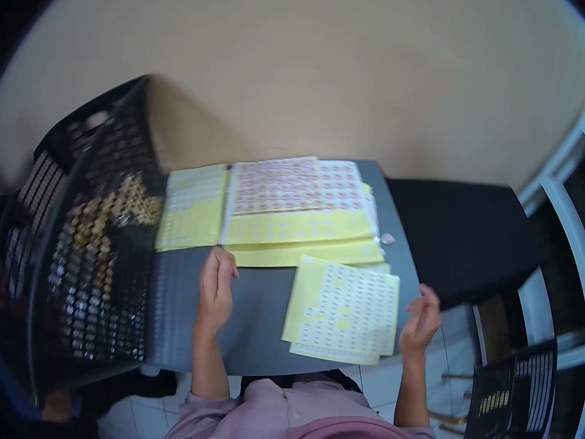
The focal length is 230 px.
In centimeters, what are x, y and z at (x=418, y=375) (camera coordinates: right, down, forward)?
(20.4, 25.6, 26.1)

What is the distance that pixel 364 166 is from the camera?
59.9 centimetres

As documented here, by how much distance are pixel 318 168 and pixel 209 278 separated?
0.405 m

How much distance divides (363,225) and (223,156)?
0.397 m

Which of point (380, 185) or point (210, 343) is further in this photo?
point (380, 185)

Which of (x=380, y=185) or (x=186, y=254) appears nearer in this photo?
(x=186, y=254)

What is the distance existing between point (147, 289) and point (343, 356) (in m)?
0.429

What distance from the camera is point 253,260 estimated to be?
0.425m

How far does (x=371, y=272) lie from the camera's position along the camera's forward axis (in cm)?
42.4

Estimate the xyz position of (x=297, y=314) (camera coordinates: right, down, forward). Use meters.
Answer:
(0.006, 0.171, 0.380)

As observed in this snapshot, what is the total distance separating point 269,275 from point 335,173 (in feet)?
1.016

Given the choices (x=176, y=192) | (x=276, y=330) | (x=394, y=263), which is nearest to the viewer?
(x=276, y=330)

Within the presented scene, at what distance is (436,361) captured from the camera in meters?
1.014

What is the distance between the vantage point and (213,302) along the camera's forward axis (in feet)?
0.868

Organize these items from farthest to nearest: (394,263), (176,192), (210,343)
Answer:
(176,192), (394,263), (210,343)

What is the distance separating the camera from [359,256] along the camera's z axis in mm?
435

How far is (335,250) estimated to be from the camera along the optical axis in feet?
1.445

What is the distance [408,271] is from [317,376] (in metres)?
0.303

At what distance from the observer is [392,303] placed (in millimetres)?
391

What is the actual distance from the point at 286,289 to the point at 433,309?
25.6 centimetres

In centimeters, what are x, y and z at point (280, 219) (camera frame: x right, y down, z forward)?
(-2.6, -0.1, 48.2)

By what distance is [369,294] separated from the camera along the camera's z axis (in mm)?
404

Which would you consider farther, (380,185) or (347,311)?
(380,185)
